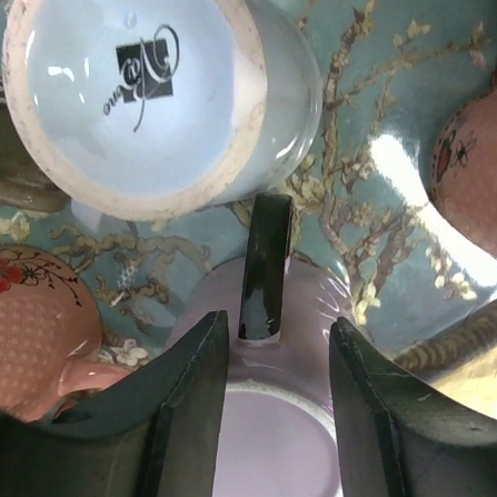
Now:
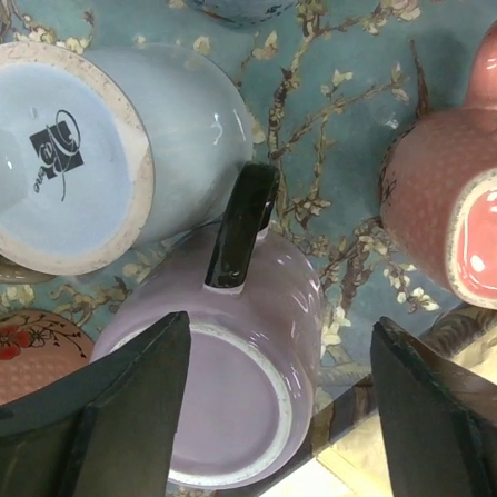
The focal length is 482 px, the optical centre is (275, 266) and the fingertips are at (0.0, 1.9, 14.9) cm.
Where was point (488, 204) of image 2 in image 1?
out of view
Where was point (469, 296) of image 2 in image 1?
out of view
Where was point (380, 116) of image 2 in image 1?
[452, 78]
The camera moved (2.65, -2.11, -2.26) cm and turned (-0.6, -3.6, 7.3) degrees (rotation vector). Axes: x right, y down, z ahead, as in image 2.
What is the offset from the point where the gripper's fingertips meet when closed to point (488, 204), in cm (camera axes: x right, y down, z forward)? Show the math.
Same point in image 1: out of view, so can't triangulate
Depth by eye ≈ 13.2 cm
Right of the camera = (x − centre x) × depth / focal length = (488 − 275) × 13.2 / 482 = 5.8 cm
Down from the camera = (y − centre y) × depth / focal length = (204 − 266) × 13.2 / 482 = -1.7 cm
From the fingertips = (right, down, depth) − fingertips = (5.8, -1.7, 13.2) − (0.0, 1.9, 14.9) = (5.8, -3.6, -1.7) cm
Would the fingertips close on that exact spot? no
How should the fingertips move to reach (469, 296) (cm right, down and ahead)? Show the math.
Same point in image 1: out of view, so can't triangulate
Depth by eye ≈ 14.1 cm
Right of the camera = (x − centre x) × depth / focal length = (469 − 275) × 14.1 / 482 = 5.7 cm
Down from the camera = (y − centre y) × depth / focal length = (296 − 266) × 14.1 / 482 = 0.9 cm
From the fingertips = (right, down, depth) − fingertips = (5.7, 0.9, 14.1) − (0.0, 1.9, 14.9) = (5.7, -1.0, -0.8) cm
Would the fingertips close on that exact spot? no
